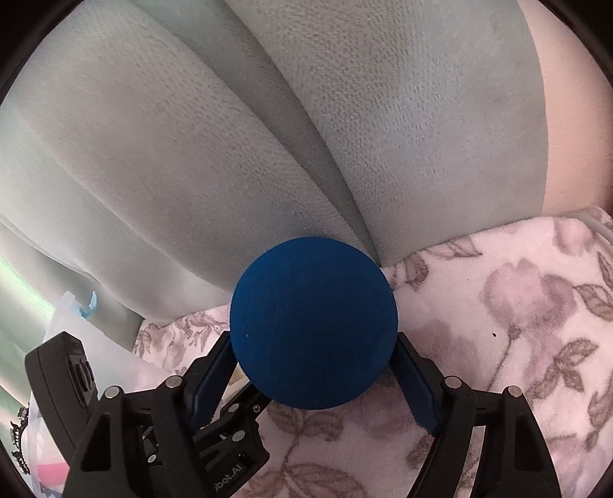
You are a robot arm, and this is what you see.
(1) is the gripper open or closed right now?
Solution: It's open, with the fingers spread apart.
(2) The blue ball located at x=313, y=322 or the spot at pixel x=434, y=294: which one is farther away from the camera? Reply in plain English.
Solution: The spot at pixel x=434, y=294 is further.
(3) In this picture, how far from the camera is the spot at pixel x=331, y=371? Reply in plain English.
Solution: Roughly 92 mm from the viewpoint.
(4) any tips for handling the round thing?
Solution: Grip it evenly from both sides so it doesn't roll or slip out.
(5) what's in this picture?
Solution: A wrist camera view shows a round blue object by the black gripper fingers, over a pale floral fabric with a grey curtain-like cloth behind it.
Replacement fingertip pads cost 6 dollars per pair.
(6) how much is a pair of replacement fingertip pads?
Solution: 6 dollars
